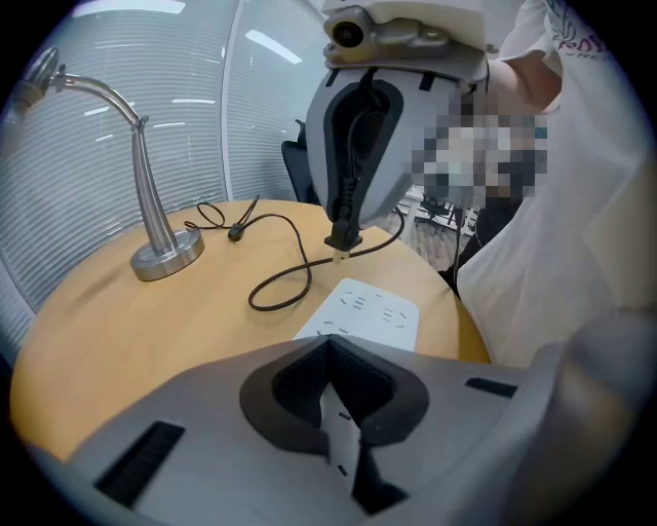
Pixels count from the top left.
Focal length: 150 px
Operator: Let me know the depth of the lamp plug at pixel (339, 245).
Robot: 10.5 centimeters
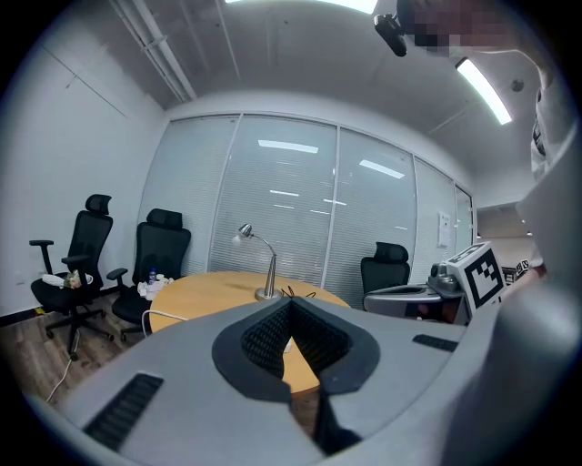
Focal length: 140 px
Operator: Let me know the depth of the lamp at pixel (271, 279).
Robot: 69.0 centimeters
